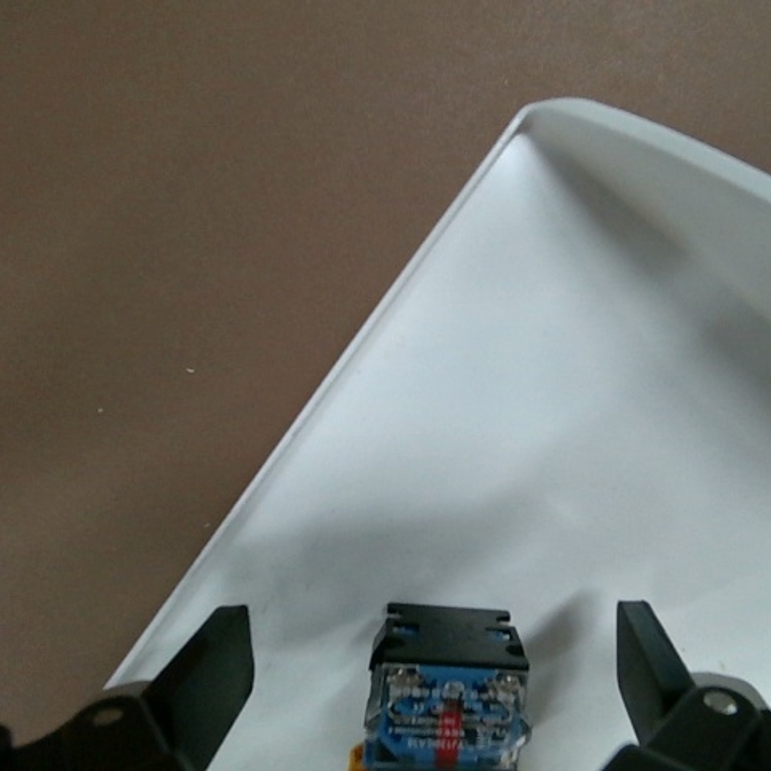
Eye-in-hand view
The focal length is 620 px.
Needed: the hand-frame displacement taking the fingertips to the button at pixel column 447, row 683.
right: 0.4 centimeters, then down: 0.4 centimeters, then back: 2.6 centimeters
